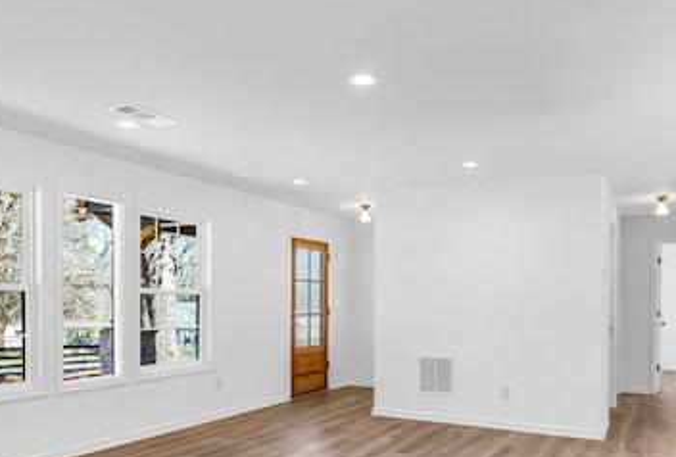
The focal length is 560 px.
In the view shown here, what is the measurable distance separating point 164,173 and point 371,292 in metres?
4.07

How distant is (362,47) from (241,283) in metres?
4.34

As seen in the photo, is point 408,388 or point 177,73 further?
point 408,388

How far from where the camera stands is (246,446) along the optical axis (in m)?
4.99

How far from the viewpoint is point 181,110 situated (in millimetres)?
3954

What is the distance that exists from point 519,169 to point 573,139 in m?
1.07

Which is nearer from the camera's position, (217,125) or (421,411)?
(217,125)

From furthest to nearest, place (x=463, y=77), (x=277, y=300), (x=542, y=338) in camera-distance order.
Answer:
(x=277, y=300)
(x=542, y=338)
(x=463, y=77)

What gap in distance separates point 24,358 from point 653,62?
4848 mm

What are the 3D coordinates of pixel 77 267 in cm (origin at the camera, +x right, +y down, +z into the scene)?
(-227, 38, 514)

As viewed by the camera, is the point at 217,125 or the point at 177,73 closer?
the point at 177,73

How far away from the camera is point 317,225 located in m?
8.36

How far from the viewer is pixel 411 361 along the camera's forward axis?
618cm

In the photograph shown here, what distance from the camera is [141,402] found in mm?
5388

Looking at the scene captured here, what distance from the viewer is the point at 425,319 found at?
6138 mm

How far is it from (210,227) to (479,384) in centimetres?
341

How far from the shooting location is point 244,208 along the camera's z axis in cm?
690

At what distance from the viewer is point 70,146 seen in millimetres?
5004

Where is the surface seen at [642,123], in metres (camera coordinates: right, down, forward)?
(2.12, -0.72, 3.84)

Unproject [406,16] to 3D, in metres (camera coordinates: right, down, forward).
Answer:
(0.31, -0.91, 2.58)

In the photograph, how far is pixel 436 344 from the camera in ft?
19.8

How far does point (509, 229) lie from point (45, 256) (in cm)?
429

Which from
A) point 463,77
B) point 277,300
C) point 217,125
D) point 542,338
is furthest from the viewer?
point 277,300
